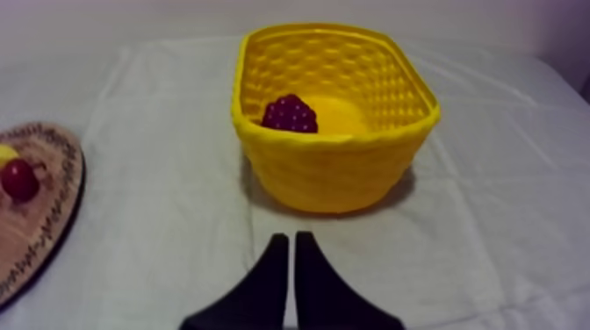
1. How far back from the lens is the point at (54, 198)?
Roughly 0.304 m
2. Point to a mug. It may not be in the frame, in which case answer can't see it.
can't see it
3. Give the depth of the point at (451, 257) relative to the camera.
Roughly 0.289 m
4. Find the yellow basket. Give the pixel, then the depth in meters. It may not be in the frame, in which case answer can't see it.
(338, 167), 0.260 m
